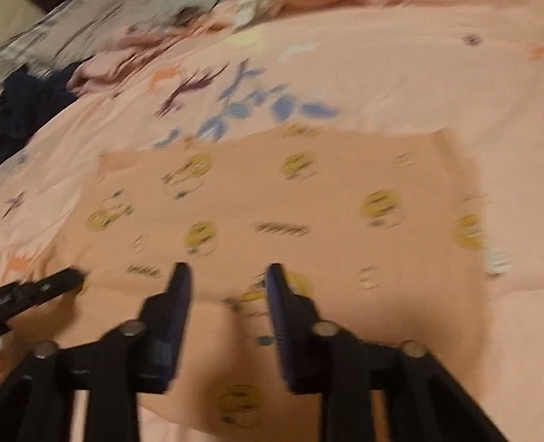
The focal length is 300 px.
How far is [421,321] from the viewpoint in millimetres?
151

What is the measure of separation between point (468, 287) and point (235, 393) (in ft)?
0.497

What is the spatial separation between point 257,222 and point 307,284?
0.203 ft

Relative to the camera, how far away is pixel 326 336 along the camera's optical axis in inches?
3.11

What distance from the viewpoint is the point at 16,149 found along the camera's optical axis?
0.480 m

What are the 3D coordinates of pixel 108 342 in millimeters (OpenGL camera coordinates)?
(-44, -35, -68)

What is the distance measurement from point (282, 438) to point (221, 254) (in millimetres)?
132

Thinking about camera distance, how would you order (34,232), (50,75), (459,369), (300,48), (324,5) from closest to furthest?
(459,369), (34,232), (300,48), (324,5), (50,75)

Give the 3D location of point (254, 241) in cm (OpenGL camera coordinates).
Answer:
(-1.2, -1.5, -21.0)

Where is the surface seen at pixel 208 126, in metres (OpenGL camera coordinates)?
(-0.069, 0.104, -0.310)

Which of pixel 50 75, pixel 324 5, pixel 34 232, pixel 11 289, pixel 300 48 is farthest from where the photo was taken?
pixel 50 75

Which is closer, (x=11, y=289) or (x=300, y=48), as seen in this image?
(x=11, y=289)

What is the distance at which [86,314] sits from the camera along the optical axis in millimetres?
207

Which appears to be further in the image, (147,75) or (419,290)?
(147,75)

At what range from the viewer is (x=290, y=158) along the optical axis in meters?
0.243

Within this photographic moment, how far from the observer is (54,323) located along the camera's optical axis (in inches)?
8.15

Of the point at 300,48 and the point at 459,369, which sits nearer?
the point at 459,369

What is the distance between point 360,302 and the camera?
16.9 cm

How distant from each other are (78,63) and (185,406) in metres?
0.819

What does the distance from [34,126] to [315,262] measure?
642 mm

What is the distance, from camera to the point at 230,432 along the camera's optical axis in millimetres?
138

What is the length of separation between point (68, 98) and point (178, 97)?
1.178 feet

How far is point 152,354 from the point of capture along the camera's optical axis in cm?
7.3
